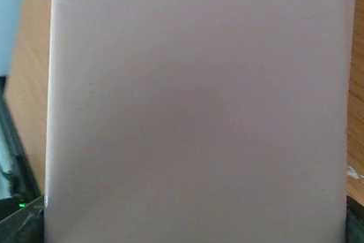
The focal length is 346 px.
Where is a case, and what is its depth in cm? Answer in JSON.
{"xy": [204, 73], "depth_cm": 6.7}
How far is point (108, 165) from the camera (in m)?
0.069
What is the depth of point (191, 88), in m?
0.067
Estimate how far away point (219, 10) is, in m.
0.066
